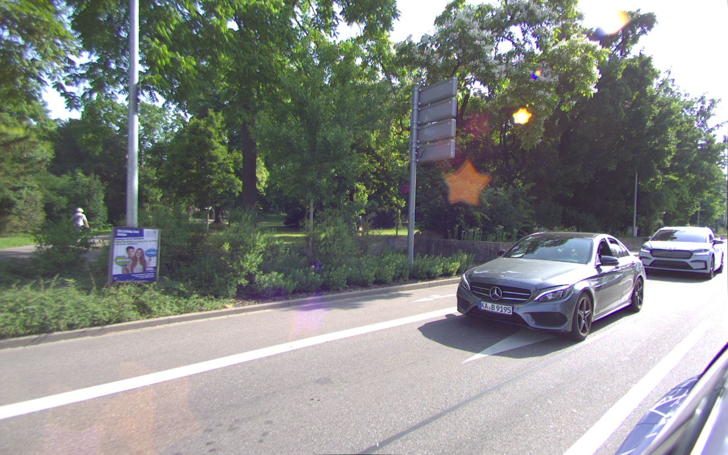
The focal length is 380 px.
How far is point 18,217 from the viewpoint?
62.7ft

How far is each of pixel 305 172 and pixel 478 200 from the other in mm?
8307

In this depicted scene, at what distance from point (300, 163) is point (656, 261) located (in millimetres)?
11779

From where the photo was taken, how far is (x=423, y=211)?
1655 cm

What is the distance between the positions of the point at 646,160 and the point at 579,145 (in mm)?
6110

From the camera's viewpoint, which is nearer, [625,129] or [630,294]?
[630,294]

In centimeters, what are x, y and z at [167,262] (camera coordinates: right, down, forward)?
(-449, 90, 879)

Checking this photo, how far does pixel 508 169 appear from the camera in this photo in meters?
22.9

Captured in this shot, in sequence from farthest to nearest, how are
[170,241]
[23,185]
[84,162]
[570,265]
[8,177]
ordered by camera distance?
[84,162]
[23,185]
[8,177]
[170,241]
[570,265]

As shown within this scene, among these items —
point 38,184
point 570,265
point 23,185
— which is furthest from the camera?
point 38,184

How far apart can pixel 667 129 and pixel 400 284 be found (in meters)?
18.7

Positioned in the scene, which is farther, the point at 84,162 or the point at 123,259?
the point at 84,162

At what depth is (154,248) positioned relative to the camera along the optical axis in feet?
20.9

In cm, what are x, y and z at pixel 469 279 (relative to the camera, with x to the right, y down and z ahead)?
(179, 88, 610)

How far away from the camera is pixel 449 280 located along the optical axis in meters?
9.92

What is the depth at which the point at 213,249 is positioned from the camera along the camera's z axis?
7373 mm

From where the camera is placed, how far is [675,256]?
11858 mm

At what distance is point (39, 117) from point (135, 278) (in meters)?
35.0

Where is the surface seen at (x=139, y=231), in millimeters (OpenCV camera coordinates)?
(-3624, 139, 6219)

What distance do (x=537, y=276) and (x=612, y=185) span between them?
82.9 feet

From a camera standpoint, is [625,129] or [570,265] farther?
[625,129]

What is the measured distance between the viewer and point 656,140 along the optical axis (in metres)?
19.3

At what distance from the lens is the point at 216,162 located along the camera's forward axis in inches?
1037
